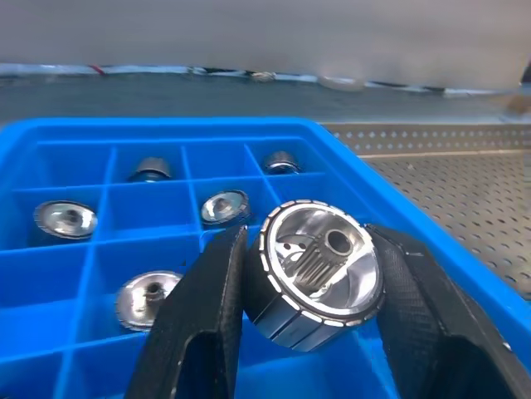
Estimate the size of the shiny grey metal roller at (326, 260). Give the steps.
True span ≈ 3.9 cm
Opposite edges: (245, 305), (370, 237)
Span in pixels = sqrt((370 - 245)^2 + (305 - 237)^2) = 142 px
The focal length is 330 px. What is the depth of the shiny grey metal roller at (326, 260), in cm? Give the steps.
Depth = focal length * true span / span in pixels = 330 * 3.9 / 142 = 9.1 cm
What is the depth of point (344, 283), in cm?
8.7
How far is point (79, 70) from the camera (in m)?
0.54
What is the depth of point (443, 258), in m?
0.15
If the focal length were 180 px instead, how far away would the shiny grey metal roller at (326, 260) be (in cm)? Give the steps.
Depth = focal length * true span / span in pixels = 180 * 3.9 / 142 = 4.9 cm
